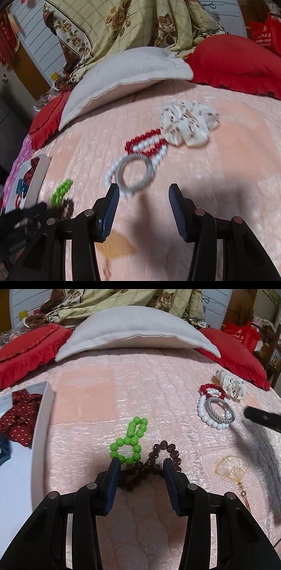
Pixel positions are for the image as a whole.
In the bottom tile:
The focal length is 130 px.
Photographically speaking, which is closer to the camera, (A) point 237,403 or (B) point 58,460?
(B) point 58,460

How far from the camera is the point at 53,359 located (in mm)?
233

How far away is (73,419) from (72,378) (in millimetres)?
105

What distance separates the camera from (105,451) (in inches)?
5.78

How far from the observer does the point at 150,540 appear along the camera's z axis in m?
0.097

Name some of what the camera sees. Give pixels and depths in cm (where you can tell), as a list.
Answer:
- green bead bracelet (132,443)
- fan-shaped pendant (230,470): 14.8 cm
- dark brown bead bracelet (160,456)
- white tray (41,423): 12.8 cm
- red dotted scrunchie (21,418)
- pink quilted bedspread (154,380): 23.4 cm

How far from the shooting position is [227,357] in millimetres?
341

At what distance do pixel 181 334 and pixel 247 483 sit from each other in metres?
0.339

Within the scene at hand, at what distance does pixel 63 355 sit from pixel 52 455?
23.5cm

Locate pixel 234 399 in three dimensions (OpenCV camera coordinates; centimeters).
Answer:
(21.7, -7.0, 24.6)

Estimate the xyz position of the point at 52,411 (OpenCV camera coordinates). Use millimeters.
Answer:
(-133, -27, 168)

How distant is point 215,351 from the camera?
0.277 meters

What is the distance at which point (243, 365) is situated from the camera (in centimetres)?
32.8

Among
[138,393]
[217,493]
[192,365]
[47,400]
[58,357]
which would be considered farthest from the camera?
[192,365]

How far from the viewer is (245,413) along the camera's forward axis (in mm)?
149

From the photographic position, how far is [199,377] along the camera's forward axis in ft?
0.876

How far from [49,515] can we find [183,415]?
7.70 inches

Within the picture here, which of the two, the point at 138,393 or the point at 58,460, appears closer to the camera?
the point at 58,460
